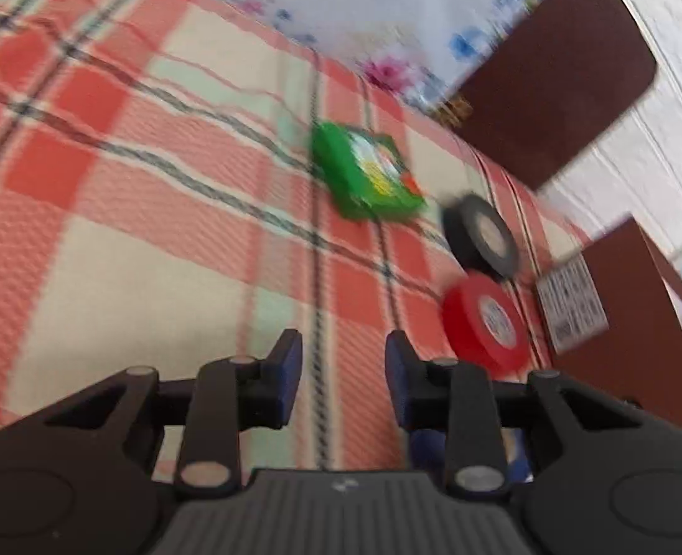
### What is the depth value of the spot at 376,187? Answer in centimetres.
25.0 centimetres

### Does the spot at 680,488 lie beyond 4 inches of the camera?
No

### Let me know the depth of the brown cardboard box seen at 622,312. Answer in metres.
0.286 metres

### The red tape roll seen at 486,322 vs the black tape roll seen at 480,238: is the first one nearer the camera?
Yes

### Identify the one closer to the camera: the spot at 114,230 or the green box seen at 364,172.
The spot at 114,230

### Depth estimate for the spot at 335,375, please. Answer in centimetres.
18.6 centimetres

